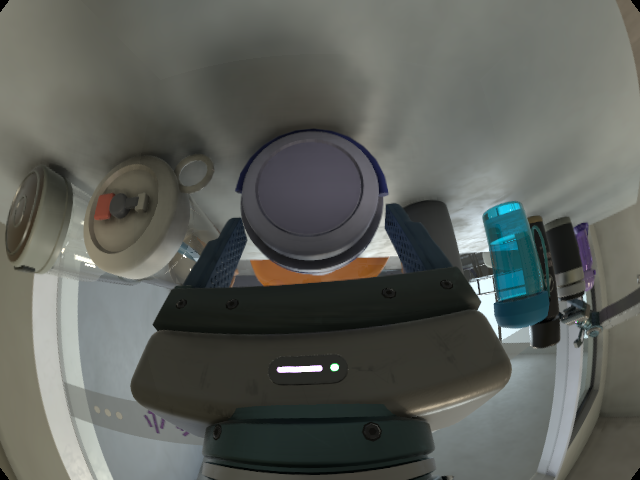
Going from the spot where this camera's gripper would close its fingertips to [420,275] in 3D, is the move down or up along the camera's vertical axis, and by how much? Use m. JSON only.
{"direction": "down", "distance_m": 0.025}

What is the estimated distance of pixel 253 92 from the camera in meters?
0.09

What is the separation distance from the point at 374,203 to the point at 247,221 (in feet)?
0.20

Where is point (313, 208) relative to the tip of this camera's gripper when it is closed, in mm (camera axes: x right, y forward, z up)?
(1, -62, 1)

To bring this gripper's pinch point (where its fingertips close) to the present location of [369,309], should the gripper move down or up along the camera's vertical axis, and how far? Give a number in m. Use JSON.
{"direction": "down", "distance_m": 0.033}

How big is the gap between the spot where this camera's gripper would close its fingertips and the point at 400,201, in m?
0.10

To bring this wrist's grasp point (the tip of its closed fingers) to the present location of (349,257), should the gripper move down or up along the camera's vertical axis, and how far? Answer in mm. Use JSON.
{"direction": "down", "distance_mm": 21}

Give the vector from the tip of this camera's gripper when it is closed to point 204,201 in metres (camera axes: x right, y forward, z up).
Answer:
(-0.096, 0.023, 0.021)

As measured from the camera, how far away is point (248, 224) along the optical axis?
0.372 feet

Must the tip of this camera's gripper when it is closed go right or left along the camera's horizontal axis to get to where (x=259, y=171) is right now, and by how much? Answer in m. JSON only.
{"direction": "left", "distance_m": 0.024}

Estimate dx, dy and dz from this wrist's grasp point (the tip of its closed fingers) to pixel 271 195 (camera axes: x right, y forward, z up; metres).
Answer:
(-0.017, -0.061, 0.007)

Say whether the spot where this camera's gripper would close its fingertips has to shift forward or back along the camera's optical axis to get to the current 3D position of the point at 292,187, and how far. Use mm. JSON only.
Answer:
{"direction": "back", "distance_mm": 60}

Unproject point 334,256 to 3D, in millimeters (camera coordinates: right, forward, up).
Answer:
(7, 109, -8)

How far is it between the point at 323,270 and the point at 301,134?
69mm

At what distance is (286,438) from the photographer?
0.101 feet

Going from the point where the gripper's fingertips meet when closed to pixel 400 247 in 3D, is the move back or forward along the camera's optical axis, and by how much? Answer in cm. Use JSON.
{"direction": "back", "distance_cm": 3.1}

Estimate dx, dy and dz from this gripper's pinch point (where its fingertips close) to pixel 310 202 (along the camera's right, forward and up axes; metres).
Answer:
(0.000, -0.062, 0.004)

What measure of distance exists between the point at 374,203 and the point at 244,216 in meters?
0.06

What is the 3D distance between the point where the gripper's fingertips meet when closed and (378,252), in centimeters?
30.1

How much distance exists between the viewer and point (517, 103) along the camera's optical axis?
0.288ft
